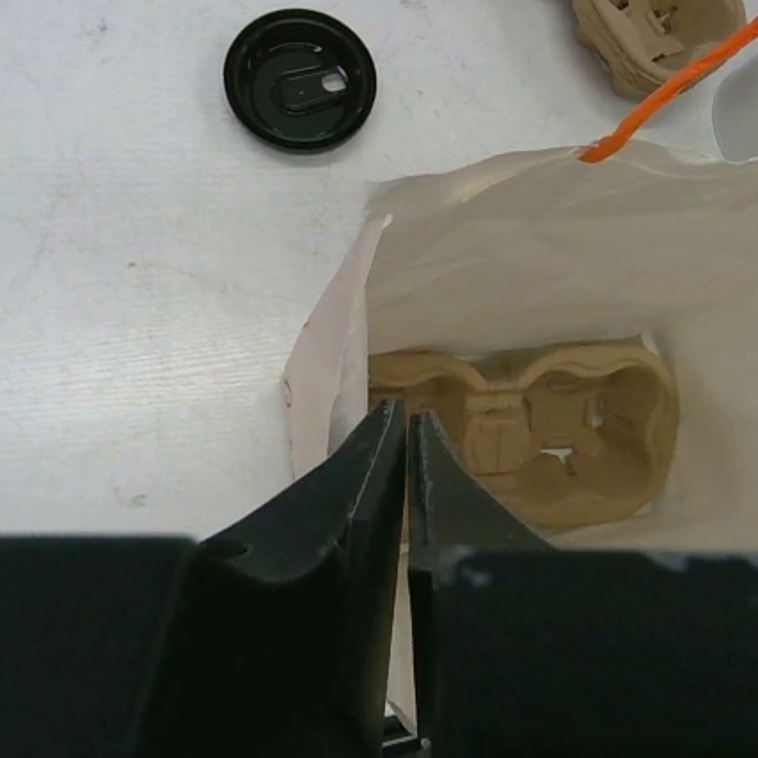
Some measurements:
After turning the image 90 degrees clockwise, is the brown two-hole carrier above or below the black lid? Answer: below
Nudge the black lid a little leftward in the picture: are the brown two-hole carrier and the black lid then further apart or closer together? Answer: further apart
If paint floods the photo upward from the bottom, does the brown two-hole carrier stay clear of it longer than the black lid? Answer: no
